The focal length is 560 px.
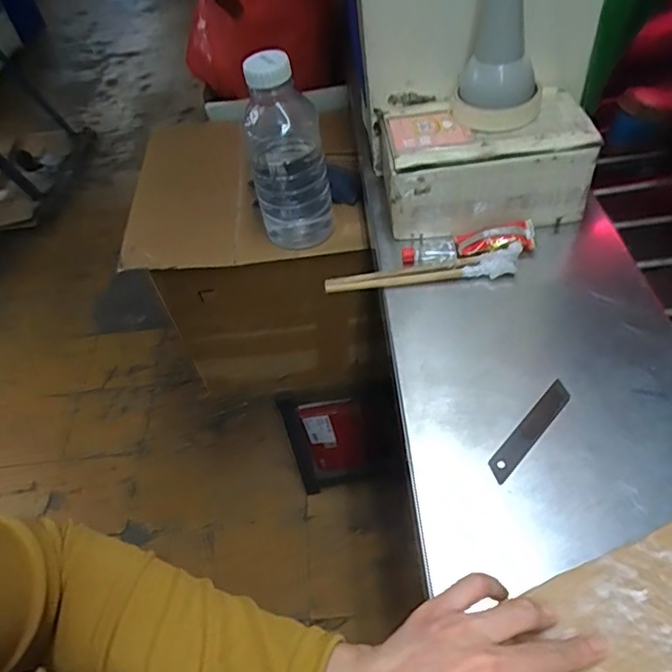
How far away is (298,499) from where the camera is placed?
1.244 metres

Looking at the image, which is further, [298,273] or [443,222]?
[298,273]

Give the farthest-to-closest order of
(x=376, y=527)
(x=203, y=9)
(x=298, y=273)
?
(x=376, y=527), (x=203, y=9), (x=298, y=273)

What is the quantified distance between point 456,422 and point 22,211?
6.617ft

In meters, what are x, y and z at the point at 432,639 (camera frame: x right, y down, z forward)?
(0.050, 0.157, 0.288)

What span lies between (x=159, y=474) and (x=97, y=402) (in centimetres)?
33.5

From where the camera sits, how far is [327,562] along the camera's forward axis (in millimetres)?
1184

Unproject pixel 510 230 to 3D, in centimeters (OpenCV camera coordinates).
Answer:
(17.1, -10.4, 54.8)

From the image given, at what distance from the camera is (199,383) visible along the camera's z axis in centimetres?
150.8

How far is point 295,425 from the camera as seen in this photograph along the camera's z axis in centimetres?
109.0

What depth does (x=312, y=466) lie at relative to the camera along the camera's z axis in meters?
1.200

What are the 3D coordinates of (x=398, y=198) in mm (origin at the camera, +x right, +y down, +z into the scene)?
(60, -133, 542)

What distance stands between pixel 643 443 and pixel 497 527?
0.128 metres

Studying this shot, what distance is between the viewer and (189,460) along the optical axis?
136.1 centimetres

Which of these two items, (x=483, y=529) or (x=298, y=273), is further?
(x=298, y=273)

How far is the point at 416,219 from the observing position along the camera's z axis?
22.26 inches

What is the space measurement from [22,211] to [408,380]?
1964 millimetres

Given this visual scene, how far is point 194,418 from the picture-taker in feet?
4.788

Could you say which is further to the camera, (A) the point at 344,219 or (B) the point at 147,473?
(B) the point at 147,473

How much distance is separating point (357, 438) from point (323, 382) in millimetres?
251

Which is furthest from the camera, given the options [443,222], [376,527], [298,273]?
[376,527]

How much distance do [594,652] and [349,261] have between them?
1.652 feet

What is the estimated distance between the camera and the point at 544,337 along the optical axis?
48.6 cm
